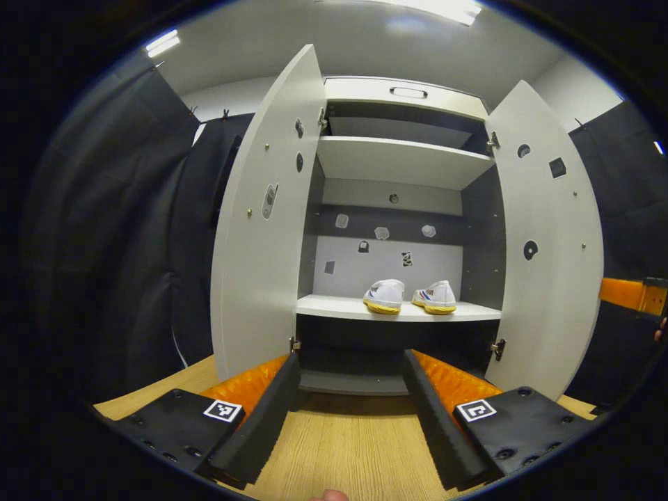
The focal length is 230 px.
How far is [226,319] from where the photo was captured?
0.648 ft

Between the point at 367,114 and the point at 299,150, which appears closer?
the point at 299,150

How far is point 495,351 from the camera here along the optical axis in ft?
1.203

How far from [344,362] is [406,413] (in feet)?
0.843

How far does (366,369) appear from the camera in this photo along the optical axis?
528mm

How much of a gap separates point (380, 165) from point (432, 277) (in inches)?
17.58

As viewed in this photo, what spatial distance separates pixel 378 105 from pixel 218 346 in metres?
0.727

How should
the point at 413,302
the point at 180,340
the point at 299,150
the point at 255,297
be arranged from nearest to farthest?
the point at 255,297
the point at 299,150
the point at 413,302
the point at 180,340

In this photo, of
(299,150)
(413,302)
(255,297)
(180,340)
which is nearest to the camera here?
(255,297)

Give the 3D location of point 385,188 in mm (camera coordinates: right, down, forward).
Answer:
(176, -242, 726)

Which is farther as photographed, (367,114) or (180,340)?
(180,340)

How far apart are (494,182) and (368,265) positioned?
0.486 meters

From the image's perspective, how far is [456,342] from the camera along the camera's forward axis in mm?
608

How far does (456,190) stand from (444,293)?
0.502 meters

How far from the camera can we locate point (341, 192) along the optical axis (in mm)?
743

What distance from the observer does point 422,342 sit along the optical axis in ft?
2.230

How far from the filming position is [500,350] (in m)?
0.348

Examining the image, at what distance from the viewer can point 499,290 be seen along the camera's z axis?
1.413ft

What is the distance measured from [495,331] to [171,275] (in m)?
1.232

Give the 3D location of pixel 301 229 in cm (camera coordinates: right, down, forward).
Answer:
(-6.7, -5.0, 45.5)

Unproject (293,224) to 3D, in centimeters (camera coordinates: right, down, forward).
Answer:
(-7.4, -5.4, 39.8)

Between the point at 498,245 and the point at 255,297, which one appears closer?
the point at 255,297

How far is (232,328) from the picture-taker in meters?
0.207
